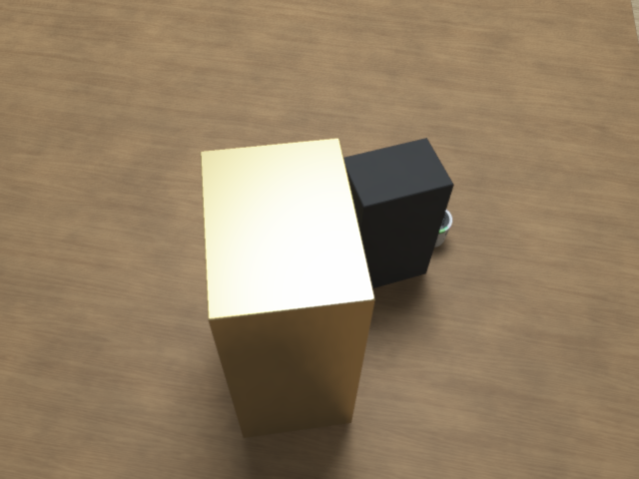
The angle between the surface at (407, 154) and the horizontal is 0°.
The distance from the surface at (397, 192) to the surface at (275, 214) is 15.3 cm.
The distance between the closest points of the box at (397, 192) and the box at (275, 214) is 2.3 cm.
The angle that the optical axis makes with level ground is 56°.
